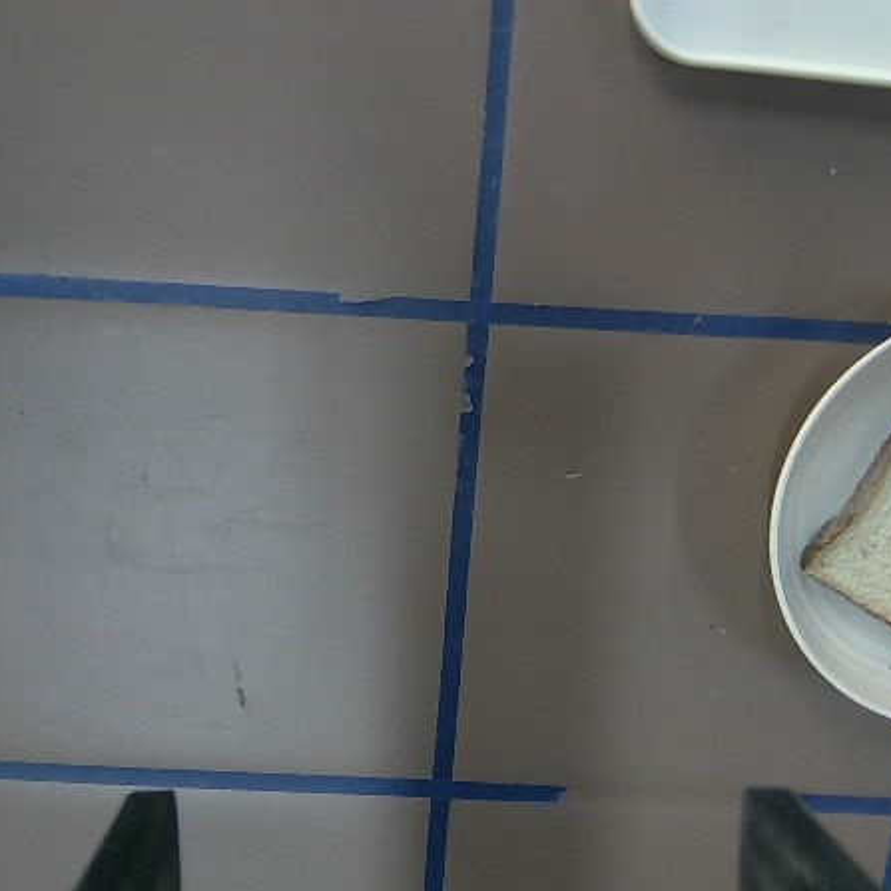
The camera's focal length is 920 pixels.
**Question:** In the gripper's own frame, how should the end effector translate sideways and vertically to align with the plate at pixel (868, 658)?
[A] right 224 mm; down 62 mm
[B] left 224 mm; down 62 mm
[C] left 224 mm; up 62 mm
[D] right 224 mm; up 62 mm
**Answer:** A

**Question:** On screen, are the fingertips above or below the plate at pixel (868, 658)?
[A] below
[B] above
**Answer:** A

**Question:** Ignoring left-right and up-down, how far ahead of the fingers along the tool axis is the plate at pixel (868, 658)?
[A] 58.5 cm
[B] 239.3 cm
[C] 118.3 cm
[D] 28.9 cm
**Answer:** D

